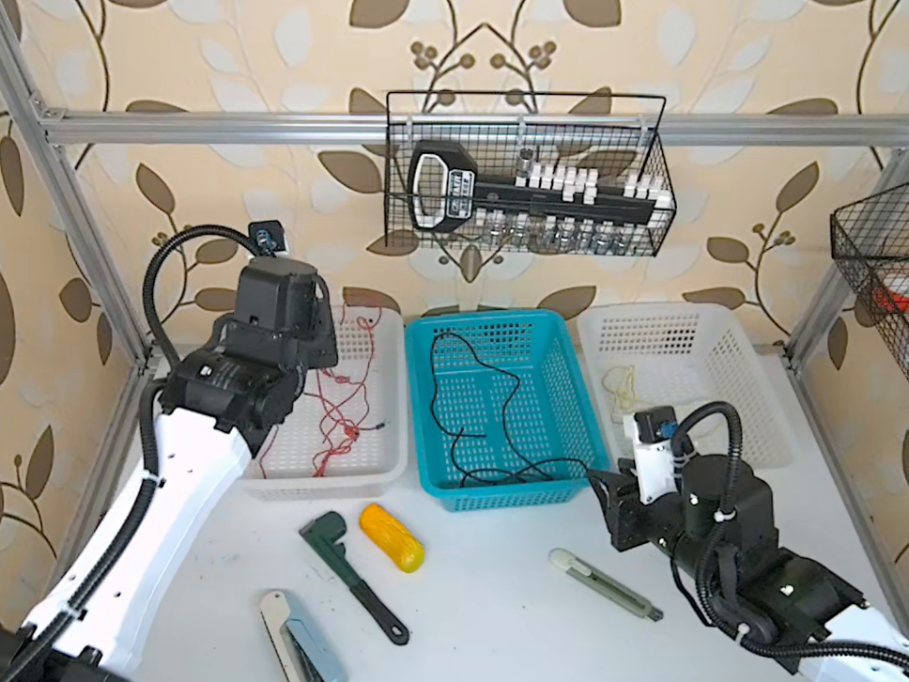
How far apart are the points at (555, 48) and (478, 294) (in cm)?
40.2
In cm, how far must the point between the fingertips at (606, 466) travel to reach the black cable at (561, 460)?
28.4
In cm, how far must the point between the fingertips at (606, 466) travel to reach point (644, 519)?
11.5
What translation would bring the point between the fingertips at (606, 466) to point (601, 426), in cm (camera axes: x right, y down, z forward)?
4.9, -4.2, 21.5
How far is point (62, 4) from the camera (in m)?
0.834
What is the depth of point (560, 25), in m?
0.845
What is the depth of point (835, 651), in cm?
50.7
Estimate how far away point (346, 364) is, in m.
1.182
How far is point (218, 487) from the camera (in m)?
0.509
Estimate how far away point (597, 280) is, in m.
1.154
